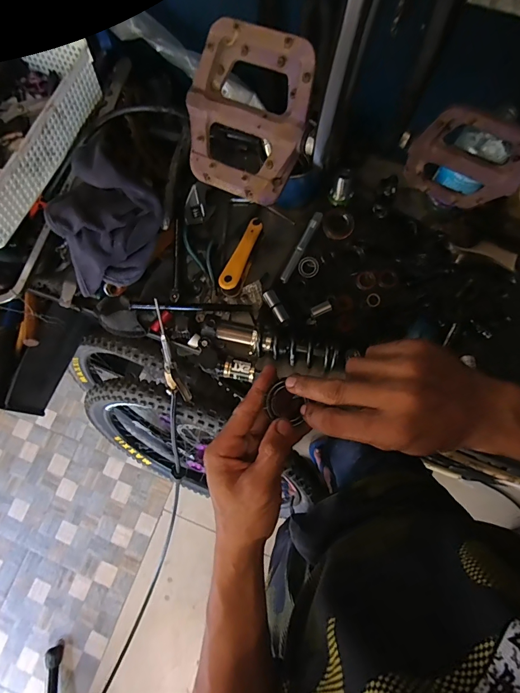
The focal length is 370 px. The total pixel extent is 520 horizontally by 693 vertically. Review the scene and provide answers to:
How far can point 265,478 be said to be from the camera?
30.0 cm

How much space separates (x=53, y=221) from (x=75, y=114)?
0.181m

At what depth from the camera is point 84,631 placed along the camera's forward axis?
1.246 metres

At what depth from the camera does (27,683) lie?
3.953 ft

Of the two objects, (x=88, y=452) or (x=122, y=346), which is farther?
(x=88, y=452)

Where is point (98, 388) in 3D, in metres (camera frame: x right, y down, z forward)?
(-0.386, 0.101, 0.881)

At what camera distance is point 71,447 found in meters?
1.381

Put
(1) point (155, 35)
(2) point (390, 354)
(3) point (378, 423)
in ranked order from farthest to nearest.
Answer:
1. (1) point (155, 35)
2. (2) point (390, 354)
3. (3) point (378, 423)

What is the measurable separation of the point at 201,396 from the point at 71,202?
1.449 feet

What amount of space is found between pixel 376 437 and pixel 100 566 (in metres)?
1.401

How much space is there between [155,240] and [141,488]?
3.561 feet

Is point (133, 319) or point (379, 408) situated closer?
point (379, 408)

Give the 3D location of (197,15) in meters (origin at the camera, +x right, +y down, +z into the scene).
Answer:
(-0.081, -0.428, 0.477)

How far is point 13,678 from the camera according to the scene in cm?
121.9

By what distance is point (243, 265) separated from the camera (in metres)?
0.563

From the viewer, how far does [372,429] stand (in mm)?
264

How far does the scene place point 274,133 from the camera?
0.270 meters

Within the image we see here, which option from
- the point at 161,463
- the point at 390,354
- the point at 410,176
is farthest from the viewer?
the point at 161,463

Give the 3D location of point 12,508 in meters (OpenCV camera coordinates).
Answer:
(-0.904, 0.591, 1.346)

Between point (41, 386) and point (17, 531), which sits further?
point (17, 531)

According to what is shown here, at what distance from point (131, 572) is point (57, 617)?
27.8cm

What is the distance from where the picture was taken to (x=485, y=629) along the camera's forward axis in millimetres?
254

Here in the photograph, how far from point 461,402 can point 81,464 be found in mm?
1423
